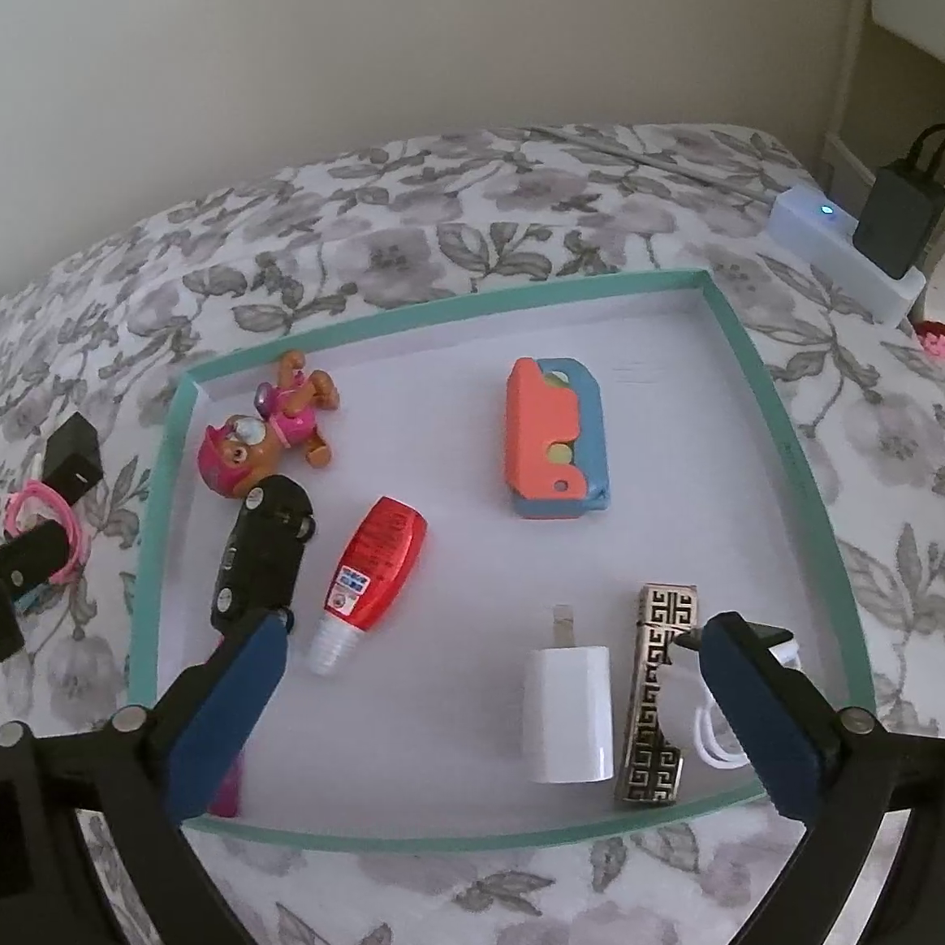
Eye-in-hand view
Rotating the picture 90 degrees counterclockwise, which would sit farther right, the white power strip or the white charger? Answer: The white charger
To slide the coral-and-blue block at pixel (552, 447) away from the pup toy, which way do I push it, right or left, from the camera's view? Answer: Right
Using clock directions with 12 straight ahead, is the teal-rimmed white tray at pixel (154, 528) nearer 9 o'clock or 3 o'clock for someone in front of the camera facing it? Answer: 3 o'clock
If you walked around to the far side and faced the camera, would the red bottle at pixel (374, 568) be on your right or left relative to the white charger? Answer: Right
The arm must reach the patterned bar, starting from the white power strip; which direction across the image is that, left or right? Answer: Left
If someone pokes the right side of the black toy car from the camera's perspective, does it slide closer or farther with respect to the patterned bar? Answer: Farther
